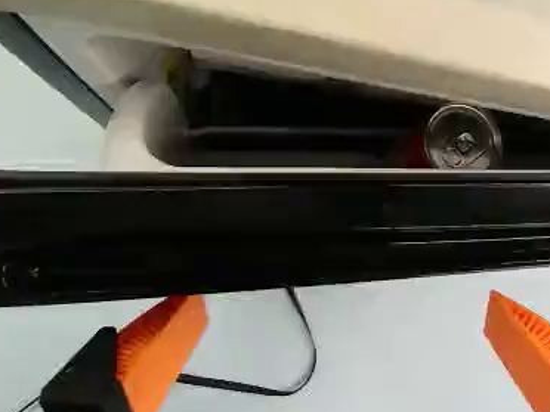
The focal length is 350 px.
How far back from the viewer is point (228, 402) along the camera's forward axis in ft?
2.870

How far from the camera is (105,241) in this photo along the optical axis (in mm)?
156

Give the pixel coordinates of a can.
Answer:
(463,136)

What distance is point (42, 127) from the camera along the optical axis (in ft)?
2.908

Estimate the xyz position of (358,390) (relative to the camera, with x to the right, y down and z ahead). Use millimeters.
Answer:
(217, 490, 890)

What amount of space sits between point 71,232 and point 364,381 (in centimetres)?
92.4

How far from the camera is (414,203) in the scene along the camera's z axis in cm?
15.4

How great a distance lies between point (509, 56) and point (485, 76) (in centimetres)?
1.4

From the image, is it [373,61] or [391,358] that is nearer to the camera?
[373,61]

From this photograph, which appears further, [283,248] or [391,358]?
[391,358]

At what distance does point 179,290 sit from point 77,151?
2.705 ft

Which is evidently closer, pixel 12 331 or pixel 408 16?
pixel 408 16

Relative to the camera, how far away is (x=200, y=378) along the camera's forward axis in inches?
34.45

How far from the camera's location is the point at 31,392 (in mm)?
803

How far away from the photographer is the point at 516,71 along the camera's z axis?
136 millimetres

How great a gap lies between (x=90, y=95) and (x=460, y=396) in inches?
42.96

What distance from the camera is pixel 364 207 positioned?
154 mm

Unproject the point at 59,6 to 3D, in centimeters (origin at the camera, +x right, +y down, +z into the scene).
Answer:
(-7.5, -7.1, 14.7)
